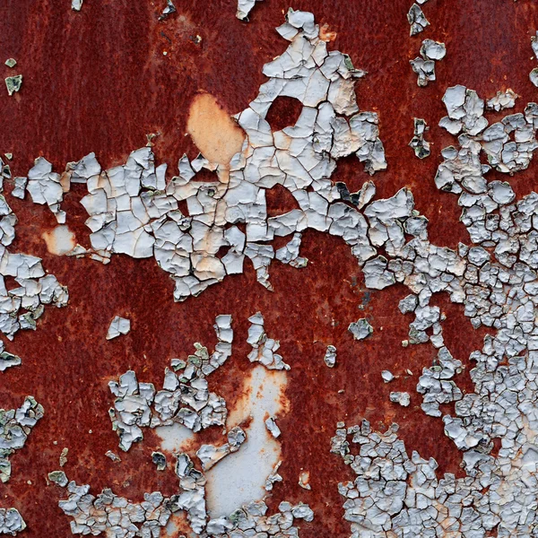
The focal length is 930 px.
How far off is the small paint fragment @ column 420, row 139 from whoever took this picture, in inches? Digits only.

21.7

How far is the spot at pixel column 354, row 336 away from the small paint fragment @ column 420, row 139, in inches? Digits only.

4.9

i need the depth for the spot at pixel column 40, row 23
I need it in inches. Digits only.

21.5

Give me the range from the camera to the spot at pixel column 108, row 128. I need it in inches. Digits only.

21.6

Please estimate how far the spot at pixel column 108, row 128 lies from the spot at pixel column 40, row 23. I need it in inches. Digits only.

2.9

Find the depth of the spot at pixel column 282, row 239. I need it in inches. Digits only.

21.9

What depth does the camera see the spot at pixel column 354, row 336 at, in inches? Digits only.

22.2

